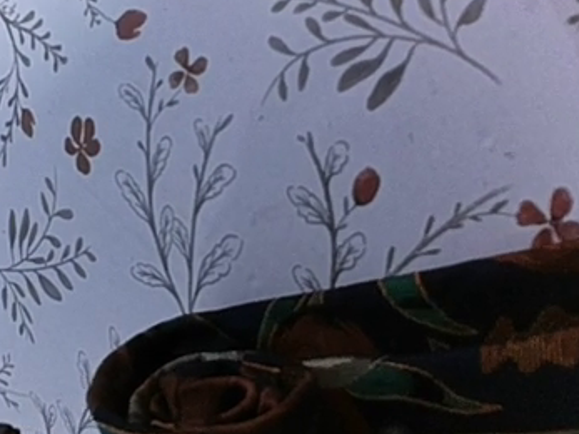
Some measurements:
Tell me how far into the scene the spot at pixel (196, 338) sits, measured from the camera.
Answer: About 0.126 metres
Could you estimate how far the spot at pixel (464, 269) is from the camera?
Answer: About 0.105 metres
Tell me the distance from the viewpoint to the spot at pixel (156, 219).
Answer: About 0.149 metres
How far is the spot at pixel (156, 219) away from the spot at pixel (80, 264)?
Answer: About 0.037 metres
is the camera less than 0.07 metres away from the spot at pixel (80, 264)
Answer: No
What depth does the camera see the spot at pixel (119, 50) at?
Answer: About 0.151 metres
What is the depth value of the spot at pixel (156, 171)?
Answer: About 0.148 metres
